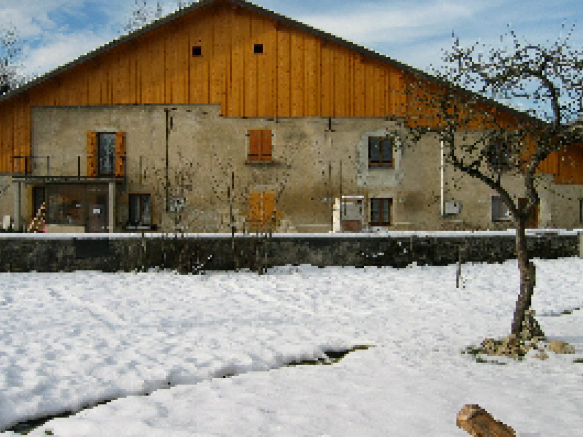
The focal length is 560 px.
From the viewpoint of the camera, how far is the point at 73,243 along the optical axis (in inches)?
514

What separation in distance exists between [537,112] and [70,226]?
59.3 feet

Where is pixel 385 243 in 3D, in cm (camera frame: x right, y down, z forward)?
(237, 63, 1432)

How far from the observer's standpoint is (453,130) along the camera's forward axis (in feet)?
22.7

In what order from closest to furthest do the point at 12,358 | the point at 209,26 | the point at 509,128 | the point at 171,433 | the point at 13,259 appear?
the point at 171,433, the point at 12,358, the point at 509,128, the point at 13,259, the point at 209,26

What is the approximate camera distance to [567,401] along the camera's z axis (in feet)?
16.5

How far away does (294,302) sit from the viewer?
10337 mm

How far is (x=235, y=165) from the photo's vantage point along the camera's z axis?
2148 centimetres

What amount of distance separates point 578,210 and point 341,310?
18359 millimetres

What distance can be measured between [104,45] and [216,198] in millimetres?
7039

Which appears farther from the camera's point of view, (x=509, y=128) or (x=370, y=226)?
(x=370, y=226)

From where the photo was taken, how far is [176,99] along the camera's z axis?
21217mm

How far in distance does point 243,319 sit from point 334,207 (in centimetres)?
1259

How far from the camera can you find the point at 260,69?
69.7 ft

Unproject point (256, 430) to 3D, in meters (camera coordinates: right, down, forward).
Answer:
(-0.26, 1.60, 4.24)

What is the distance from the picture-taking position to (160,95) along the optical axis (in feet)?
69.6

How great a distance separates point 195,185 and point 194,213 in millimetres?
1082

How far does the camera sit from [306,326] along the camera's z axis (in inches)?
324

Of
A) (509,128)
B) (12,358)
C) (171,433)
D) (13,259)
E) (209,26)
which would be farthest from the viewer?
(209,26)

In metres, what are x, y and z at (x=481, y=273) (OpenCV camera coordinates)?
(4.54, 1.31, 13.65)

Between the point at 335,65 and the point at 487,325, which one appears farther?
the point at 335,65

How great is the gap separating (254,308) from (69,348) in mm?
3666
